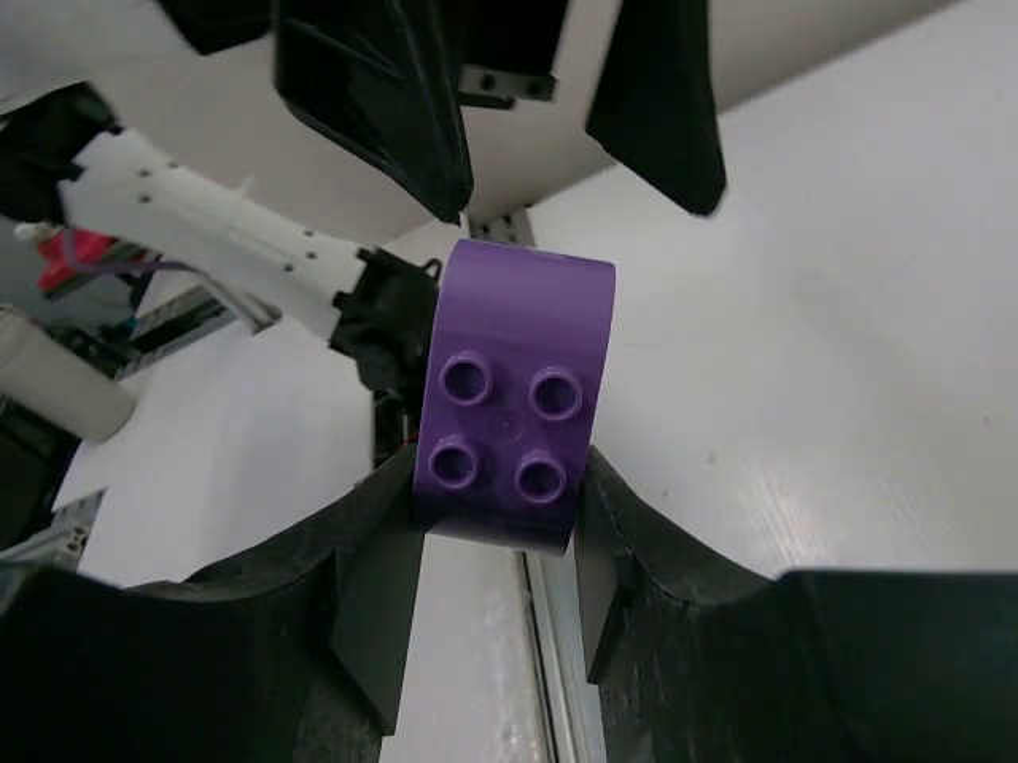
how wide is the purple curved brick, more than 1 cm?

Yes.

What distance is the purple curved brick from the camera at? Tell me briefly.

About 11.4 cm.

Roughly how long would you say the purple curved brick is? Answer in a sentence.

It comes to about 5.7 cm.

